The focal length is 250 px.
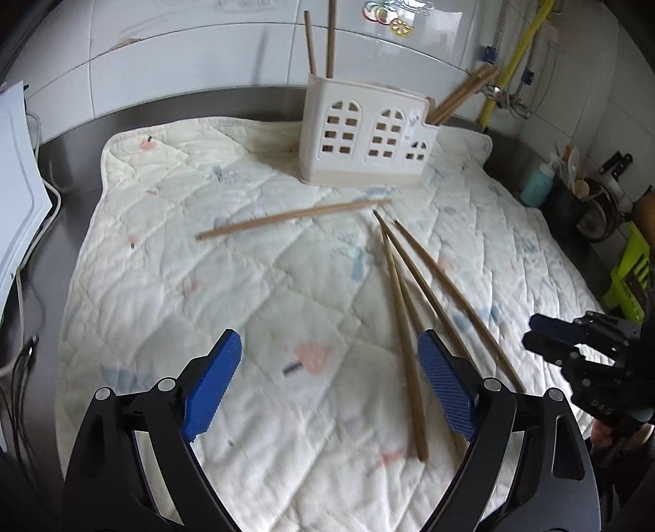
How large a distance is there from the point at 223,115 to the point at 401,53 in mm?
318

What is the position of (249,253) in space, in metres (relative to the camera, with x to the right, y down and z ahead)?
(-0.074, -0.011, 0.225)

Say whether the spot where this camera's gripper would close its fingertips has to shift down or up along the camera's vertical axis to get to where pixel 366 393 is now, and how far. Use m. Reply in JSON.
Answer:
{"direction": "down", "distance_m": 0.054}

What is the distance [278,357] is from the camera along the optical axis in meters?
0.164

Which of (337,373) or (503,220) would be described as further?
(503,220)

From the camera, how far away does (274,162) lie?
35.0cm

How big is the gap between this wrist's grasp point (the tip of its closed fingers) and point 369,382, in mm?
64

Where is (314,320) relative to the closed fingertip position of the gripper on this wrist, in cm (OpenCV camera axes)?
(-1.2, 0.8, 5.9)

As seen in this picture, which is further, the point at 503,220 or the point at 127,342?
the point at 503,220

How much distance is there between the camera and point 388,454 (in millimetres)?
128

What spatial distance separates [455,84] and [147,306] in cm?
61.4

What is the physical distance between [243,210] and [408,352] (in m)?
0.220

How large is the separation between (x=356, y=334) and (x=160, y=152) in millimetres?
361

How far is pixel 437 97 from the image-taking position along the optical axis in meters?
0.393

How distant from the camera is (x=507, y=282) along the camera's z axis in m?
0.257

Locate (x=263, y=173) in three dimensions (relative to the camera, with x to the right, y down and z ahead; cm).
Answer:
(-9.1, -12.5, 32.3)

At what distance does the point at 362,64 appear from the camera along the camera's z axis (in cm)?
31.9

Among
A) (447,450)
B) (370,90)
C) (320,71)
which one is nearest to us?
(447,450)

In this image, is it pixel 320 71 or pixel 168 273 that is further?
pixel 320 71

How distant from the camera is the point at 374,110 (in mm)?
257

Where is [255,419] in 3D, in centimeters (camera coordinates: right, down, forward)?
(-4.7, 9.8, 13.2)

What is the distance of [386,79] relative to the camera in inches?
13.73

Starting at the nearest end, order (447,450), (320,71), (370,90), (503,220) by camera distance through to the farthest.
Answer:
(447,450)
(370,90)
(320,71)
(503,220)

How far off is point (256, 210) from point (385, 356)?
0.651 ft

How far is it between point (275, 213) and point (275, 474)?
24.2 cm

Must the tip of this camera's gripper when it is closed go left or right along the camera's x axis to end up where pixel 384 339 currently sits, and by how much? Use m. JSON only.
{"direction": "right", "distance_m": 0.043}

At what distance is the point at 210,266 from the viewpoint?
20.7 centimetres
